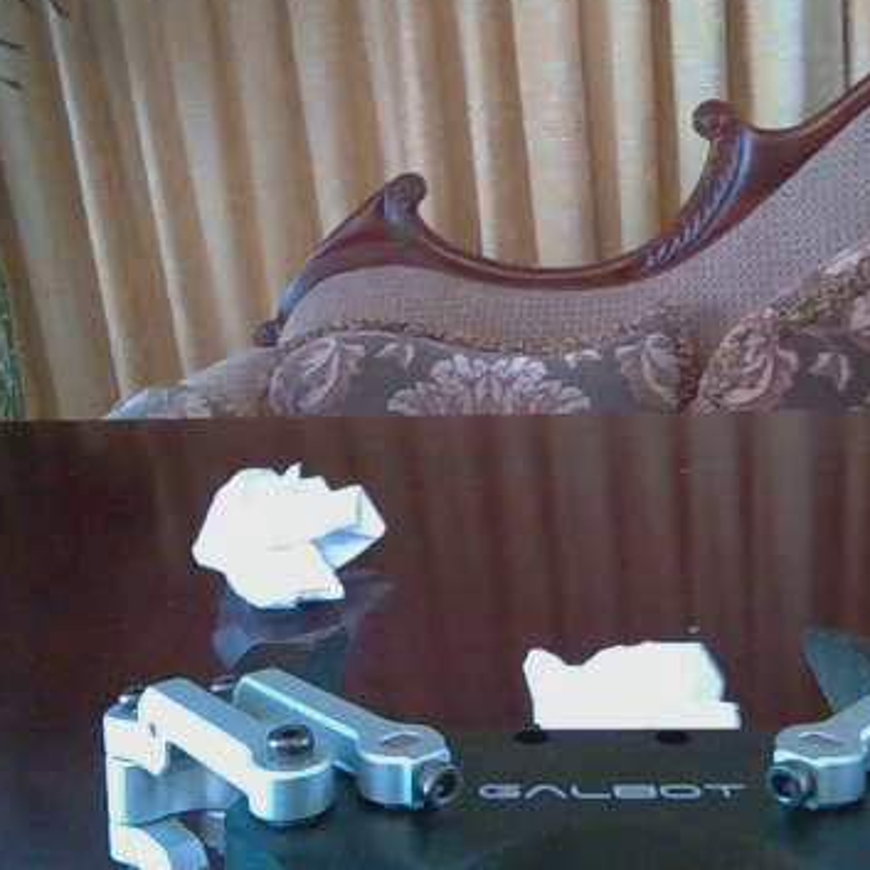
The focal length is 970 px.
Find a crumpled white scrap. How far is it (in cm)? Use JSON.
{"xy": [287, 536], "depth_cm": 36.0}
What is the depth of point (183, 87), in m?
2.311
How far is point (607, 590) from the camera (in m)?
0.348
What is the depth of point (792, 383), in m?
1.351
